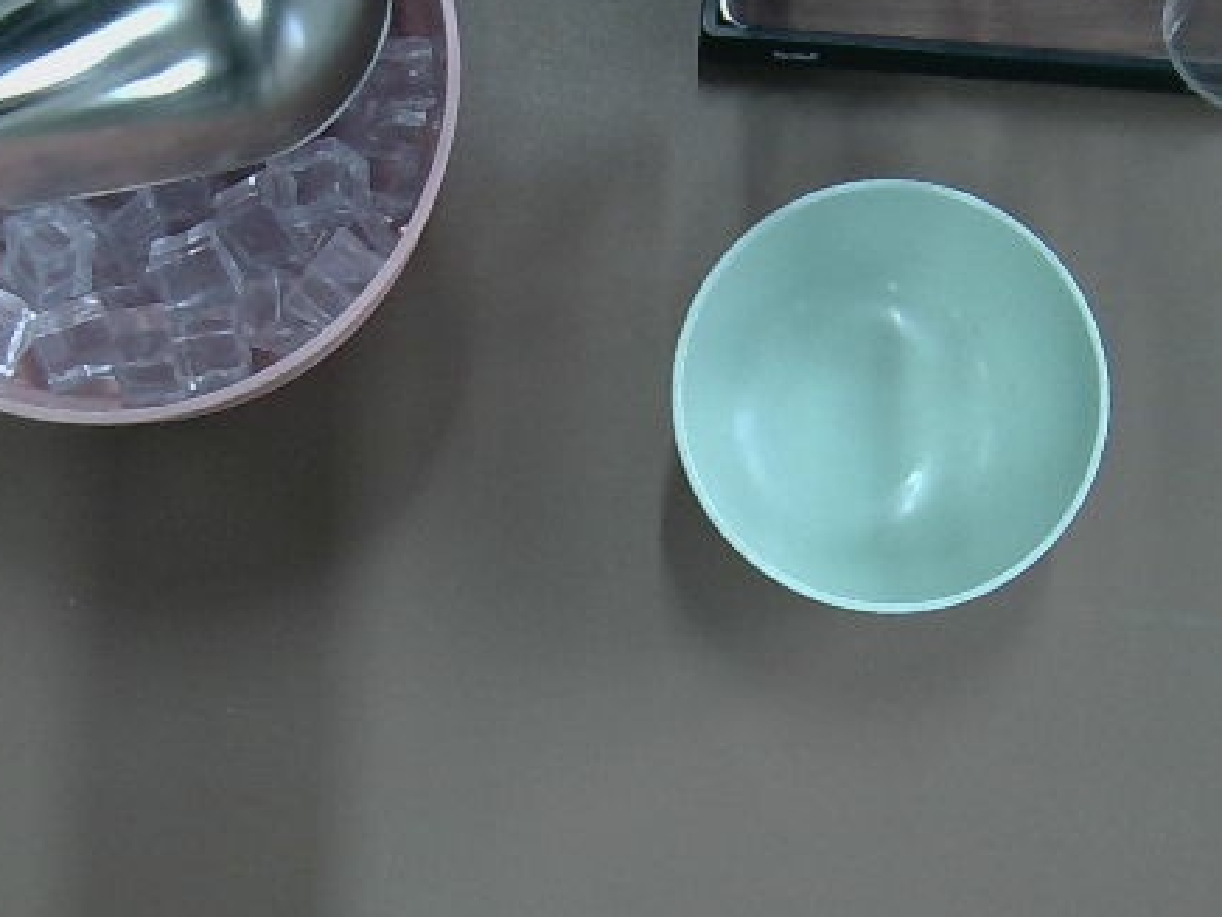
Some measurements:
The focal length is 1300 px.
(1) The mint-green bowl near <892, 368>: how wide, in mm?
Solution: 135 millimeters.
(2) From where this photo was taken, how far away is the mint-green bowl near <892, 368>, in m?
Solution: 0.450 meters.
